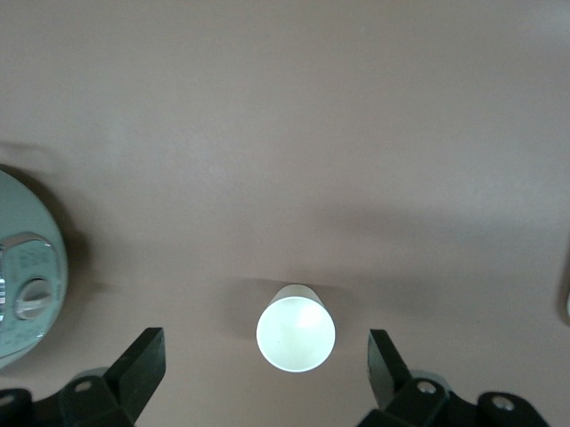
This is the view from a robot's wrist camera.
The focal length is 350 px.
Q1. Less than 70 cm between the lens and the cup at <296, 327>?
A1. yes

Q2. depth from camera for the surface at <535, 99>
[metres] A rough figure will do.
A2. ~0.39 m

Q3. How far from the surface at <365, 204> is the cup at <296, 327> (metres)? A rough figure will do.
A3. ~0.16 m

